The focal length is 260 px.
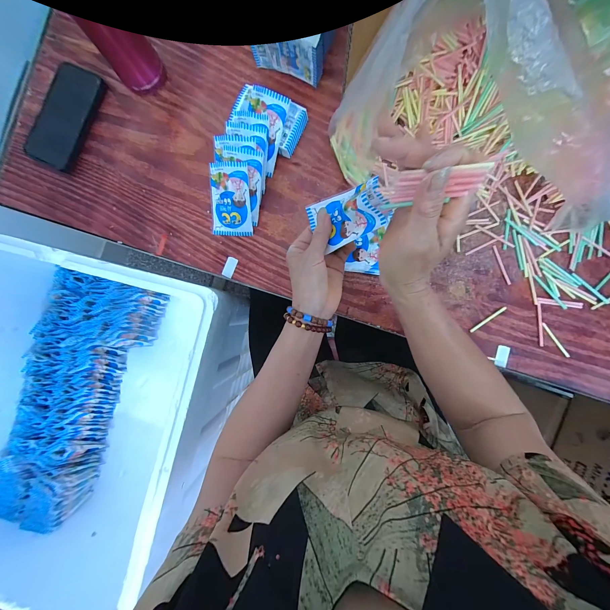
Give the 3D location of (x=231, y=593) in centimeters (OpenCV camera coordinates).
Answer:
(-4.7, 18.2, 16.3)

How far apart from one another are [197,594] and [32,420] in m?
0.640

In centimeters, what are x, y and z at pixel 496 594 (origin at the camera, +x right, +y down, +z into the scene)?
(10.7, 16.1, 14.4)

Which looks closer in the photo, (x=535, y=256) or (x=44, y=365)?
(x=535, y=256)

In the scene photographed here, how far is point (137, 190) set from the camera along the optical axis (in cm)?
43.1

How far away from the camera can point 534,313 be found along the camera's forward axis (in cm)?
38.6

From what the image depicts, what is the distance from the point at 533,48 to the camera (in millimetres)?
210

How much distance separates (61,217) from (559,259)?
2.628ft

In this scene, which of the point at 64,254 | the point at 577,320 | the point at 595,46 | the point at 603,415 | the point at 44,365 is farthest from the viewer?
the point at 603,415

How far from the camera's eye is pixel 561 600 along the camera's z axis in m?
0.138

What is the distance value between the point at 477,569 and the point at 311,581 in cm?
10.0

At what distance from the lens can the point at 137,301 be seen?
53.8cm

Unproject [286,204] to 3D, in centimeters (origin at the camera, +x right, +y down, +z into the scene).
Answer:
(-3.0, -16.0, 41.4)

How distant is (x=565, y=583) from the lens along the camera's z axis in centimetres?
14.5

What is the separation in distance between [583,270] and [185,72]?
0.698 meters

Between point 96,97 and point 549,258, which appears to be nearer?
point 549,258

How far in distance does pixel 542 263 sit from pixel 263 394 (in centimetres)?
44.3

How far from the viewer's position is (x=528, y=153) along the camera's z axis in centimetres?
27.5

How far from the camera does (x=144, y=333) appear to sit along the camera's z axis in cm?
59.5

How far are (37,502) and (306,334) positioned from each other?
0.681 meters

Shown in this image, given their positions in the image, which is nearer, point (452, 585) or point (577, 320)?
point (452, 585)

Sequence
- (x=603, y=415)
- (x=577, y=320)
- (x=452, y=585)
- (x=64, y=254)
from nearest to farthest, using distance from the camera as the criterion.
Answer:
(x=452, y=585)
(x=577, y=320)
(x=64, y=254)
(x=603, y=415)

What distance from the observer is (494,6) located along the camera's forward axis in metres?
0.201
